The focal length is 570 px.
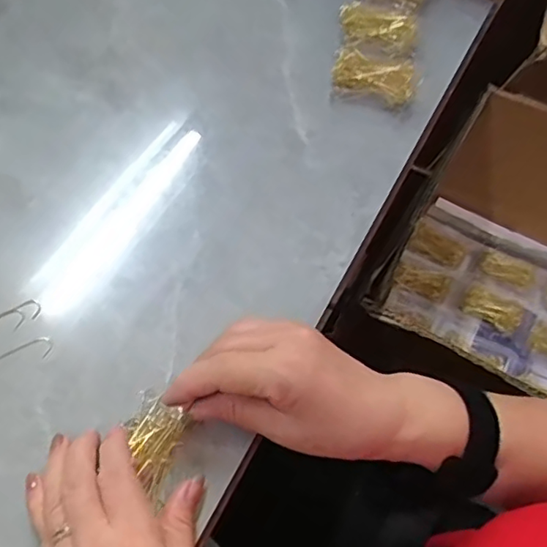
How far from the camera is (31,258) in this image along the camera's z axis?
39.1 cm

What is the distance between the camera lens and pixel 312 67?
1.706 ft

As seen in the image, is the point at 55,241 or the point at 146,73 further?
the point at 146,73

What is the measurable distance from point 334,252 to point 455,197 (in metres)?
0.41

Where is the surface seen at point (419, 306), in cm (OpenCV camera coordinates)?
(18.2, 4.3, 74.7)

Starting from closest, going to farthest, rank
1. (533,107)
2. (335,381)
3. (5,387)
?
(335,381), (5,387), (533,107)

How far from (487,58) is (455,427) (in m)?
0.60

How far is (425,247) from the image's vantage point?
790 mm

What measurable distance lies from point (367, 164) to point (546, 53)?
34.4 centimetres

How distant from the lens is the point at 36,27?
52.0 centimetres

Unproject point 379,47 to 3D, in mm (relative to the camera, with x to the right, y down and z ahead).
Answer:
(95, -205, 545)

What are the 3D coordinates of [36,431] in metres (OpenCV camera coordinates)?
(-0.144, 0.096, 0.333)

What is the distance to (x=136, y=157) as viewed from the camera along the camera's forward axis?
45.6 cm

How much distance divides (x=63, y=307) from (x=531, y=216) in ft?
2.01

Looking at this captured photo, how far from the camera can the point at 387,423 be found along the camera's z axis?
320 millimetres

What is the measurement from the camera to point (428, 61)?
1.804ft

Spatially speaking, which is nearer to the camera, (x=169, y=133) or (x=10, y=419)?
(x=10, y=419)

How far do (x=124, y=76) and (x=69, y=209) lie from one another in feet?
0.50

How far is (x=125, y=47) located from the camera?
0.52 metres

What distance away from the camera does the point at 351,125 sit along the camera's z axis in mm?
503

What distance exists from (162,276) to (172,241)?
31mm

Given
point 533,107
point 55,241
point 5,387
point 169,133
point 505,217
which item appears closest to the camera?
point 5,387

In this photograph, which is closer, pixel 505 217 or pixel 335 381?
pixel 335 381
